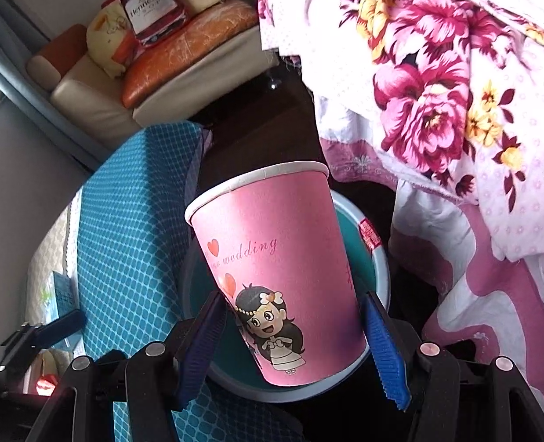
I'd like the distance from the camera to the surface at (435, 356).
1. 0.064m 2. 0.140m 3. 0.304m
1
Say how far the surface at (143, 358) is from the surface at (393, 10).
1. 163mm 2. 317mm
2
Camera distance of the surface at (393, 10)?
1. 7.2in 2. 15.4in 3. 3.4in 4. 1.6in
1
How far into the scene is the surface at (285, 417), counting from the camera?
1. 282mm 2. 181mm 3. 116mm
1
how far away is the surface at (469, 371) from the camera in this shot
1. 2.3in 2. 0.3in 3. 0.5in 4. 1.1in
1
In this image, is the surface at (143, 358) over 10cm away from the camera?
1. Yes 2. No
2
